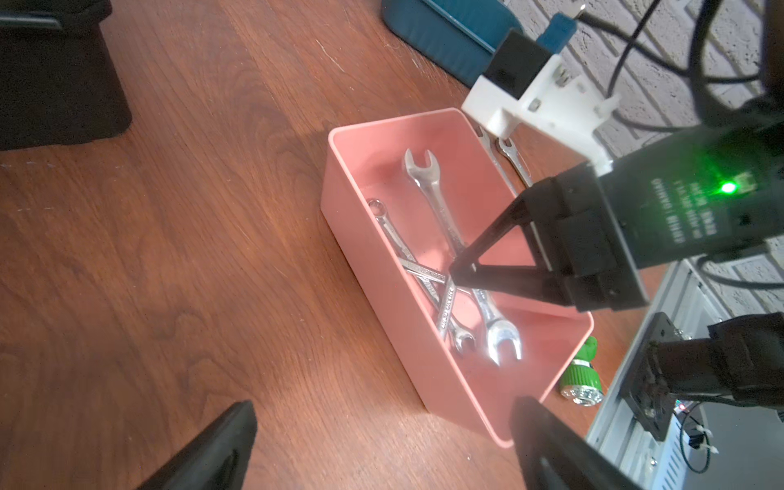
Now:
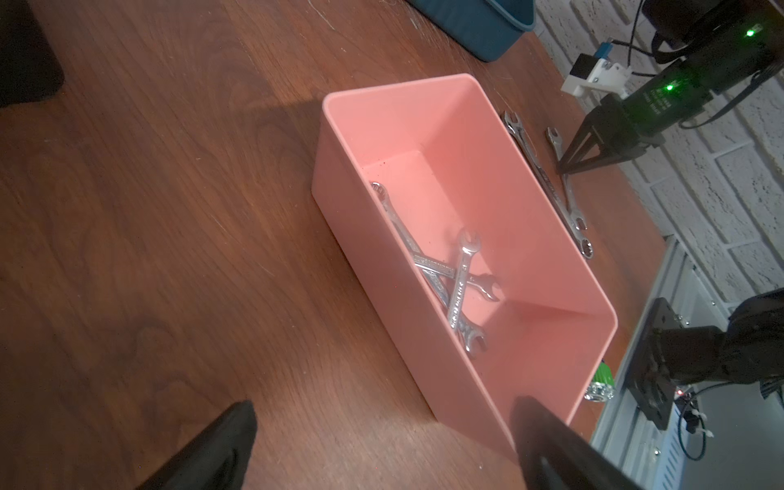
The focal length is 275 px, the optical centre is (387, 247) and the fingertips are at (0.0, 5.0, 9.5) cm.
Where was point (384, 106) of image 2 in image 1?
[380, 137]
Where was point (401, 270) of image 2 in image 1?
[393, 276]
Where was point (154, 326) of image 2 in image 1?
[190, 313]
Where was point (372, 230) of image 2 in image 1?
[369, 241]
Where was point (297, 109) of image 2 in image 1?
[311, 139]
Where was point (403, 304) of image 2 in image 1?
[396, 304]
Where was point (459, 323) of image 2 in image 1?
[449, 323]
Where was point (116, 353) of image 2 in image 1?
[160, 332]
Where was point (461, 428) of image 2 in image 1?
[449, 419]
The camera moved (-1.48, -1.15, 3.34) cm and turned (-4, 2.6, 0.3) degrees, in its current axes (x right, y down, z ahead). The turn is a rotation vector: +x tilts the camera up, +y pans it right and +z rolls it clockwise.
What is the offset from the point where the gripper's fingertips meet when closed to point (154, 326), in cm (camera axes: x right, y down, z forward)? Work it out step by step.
Match in image 1: (190, 313)
Lens distortion: small
With the camera's turn undone = (190, 313) rotated by (4, -2.6, -0.3) degrees = (174, 296)
Shift in y = 296 - 326 = -30 px
Pixels from centre = 296 - 247 = 49 px
Depth = (focal length · move down - pixels from centre · move ahead) / shift = (275 · (-1.15) - 49 · 3.34) / (-30) = (-316.25 - 163.66) / (-30) = -479.91 / (-30) = 16.0 cm
Right of the camera ≈ -13.6 cm
Down from the camera ≈ 4.3 cm
From the fingertips = (right, down, depth) - fingertips = (-13.6, 4.3, 16.0) - (0.0, 5.0, 9.5) = (-13.6, -0.7, 6.5) cm
Between the fingers? no
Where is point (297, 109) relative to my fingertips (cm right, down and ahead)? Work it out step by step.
Match in image 1: (311, 139)
Lens distortion: small
With the camera's turn undone = (311, 139) rotated by (4, -2.6, -0.3) degrees = (294, 115)
Shift in y = 115 - 109 = 6 px, too small to triangulate
Depth by eye ≈ 24.8 cm
Right of the camera ≈ -8.1 cm
Down from the camera ≈ -11.7 cm
From the fingertips = (right, down, depth) - fingertips = (-8.1, -11.7, 24.8) - (0.0, 5.0, 9.5) = (-8.1, -16.7, 15.3) cm
Between the fingers? no
